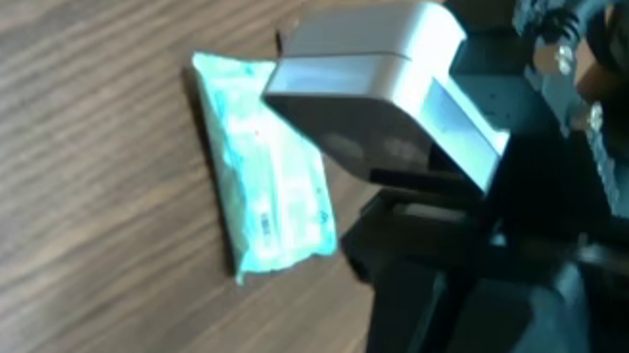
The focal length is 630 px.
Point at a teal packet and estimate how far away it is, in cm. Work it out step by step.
Position in the image: (267, 162)
Edges: (246, 61), (289, 266)
Size in the image = sqrt((289 - 246)^2 + (266 - 61)^2) = 209 px
Real size ≈ 12.6 cm
Depth = focal length * real size / size in the image = 630 * 12.6 / 209 = 38.0 cm
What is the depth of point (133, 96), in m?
0.336
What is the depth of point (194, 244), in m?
0.350
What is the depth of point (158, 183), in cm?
34.0
